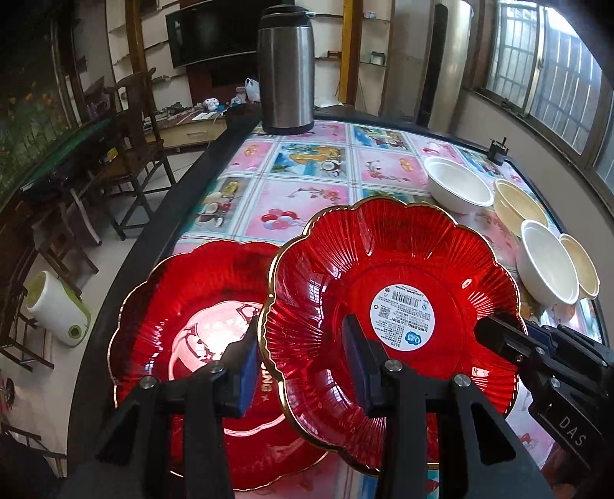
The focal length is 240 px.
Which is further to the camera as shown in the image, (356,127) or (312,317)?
(356,127)

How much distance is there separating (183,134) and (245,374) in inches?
95.44

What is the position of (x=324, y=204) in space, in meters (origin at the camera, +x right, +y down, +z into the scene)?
(0.027, -0.075, 0.313)

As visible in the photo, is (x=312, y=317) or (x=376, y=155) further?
(x=376, y=155)

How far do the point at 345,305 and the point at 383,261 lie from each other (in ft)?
0.136

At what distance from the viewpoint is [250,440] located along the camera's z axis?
0.457 ft

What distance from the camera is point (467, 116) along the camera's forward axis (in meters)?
1.412

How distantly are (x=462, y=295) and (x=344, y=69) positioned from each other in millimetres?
2282

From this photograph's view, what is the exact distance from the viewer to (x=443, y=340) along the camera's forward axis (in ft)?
0.401

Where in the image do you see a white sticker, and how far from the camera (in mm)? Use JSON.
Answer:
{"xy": [388, 307], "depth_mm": 134}

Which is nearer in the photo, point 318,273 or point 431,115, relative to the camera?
point 318,273

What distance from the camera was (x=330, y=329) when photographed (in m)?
0.130

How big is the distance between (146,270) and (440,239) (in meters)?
0.301

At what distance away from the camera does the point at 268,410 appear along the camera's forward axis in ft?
0.520

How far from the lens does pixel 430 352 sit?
0.391ft

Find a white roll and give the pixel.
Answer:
[54,307]

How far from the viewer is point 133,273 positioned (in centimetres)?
23.6

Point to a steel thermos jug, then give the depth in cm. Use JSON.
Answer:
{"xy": [286, 69], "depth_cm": 36.1}

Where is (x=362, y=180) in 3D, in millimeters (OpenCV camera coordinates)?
(91, -127, 354)

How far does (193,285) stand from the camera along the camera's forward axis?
20.8 cm
